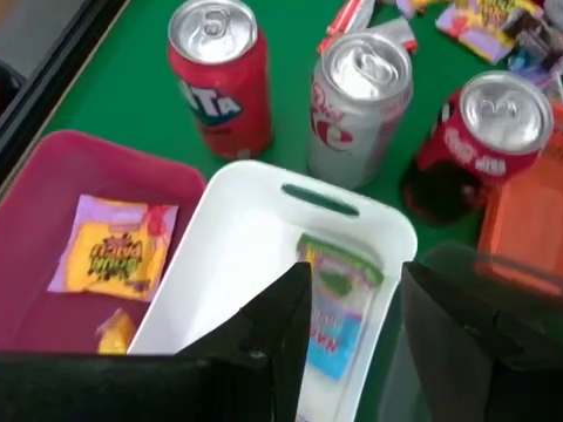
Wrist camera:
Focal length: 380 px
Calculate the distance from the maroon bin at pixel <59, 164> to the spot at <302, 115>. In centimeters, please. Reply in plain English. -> ~20.2 centimetres
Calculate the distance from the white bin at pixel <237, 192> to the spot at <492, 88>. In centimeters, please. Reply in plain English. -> ~17.4 centimetres
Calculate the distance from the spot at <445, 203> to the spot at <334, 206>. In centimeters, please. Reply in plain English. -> ~8.1 centimetres
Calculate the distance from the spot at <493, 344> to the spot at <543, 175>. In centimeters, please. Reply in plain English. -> ~33.7 centimetres
